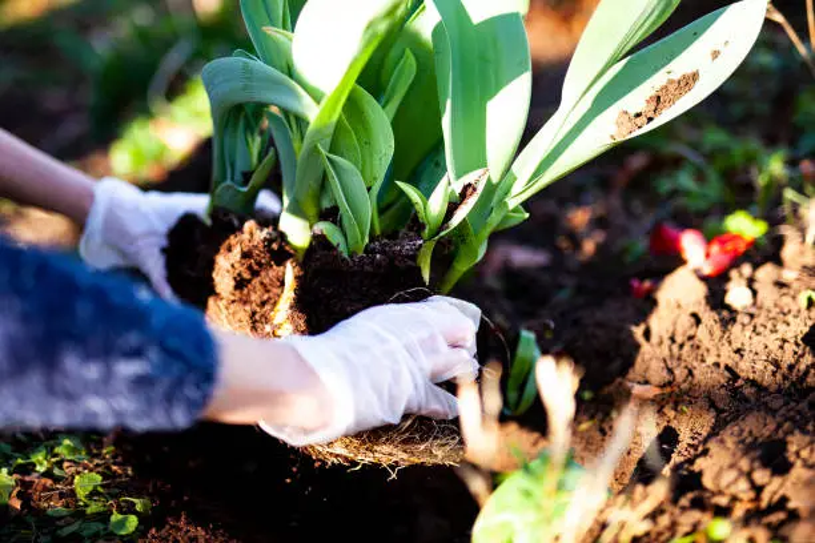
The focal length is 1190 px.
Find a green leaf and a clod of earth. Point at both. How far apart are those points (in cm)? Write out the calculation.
Green leaf: at (247, 91), depth: about 89.3 cm
Clod of earth: at (308, 306), depth: about 92.1 cm
Gap in the image plane: about 16.8 cm
Depth gap = 92.1 - 89.3 = 2.8 cm
Total distance = sqrt(gap in the image plane^2 + depth gap^2) = sqrt(16.8^2 + 2.8^2) = 17.0 cm
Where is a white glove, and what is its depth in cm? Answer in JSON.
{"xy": [388, 366], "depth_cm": 82.5}
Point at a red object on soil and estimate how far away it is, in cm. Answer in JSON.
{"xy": [698, 249], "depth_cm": 107.2}
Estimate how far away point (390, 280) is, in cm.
93.4
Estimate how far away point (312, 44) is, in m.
0.855
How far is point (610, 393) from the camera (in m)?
1.021
